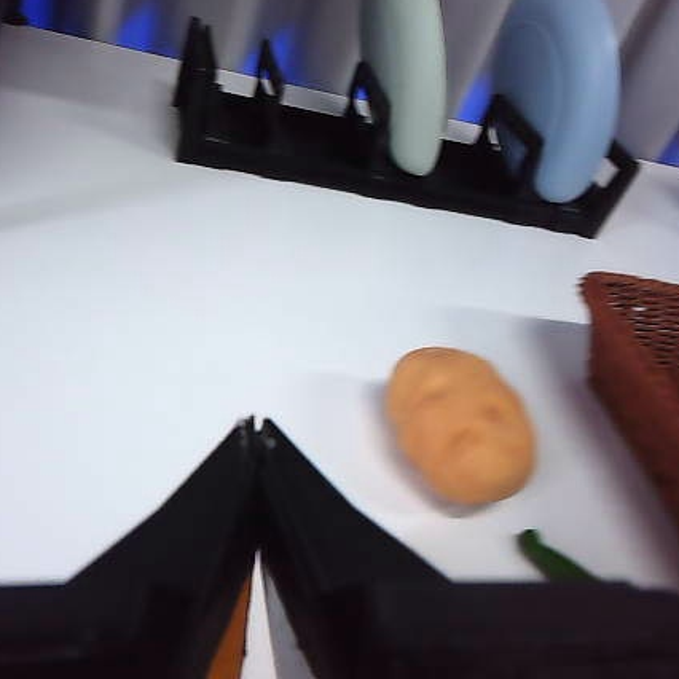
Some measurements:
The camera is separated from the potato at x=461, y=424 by 34.1 cm.
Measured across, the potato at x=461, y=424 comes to 8.6 cm.
